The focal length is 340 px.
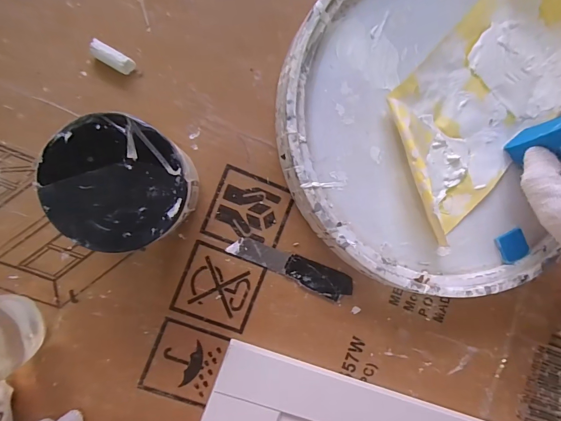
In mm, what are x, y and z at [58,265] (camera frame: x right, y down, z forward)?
(-172, 42, 272)

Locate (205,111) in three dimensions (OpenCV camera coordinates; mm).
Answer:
(-61, -81, 285)

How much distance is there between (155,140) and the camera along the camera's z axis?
20.5 cm

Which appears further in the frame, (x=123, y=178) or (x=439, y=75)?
(x=439, y=75)

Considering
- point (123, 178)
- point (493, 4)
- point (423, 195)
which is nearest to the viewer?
point (123, 178)

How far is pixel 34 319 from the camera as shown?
0.26m

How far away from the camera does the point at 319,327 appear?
0.30 metres

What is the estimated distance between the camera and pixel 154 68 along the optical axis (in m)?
0.28

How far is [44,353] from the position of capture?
0.27 metres

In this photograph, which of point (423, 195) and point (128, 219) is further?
point (423, 195)

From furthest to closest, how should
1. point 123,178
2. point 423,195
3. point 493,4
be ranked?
1. point 493,4
2. point 423,195
3. point 123,178

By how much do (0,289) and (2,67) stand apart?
0.17 meters

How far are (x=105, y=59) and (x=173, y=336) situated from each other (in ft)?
0.73

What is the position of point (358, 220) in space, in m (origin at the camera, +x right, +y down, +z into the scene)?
(0.065, 0.008, 0.283)

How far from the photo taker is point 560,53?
0.965ft

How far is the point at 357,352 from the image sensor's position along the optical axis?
0.30 metres

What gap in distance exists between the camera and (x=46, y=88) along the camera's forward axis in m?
0.27

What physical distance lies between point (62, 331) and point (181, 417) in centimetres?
11.9

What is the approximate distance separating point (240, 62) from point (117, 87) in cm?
9.8

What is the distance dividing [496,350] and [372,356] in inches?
4.81

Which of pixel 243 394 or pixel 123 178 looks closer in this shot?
pixel 123 178

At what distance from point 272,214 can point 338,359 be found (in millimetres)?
142

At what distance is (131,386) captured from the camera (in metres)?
0.28
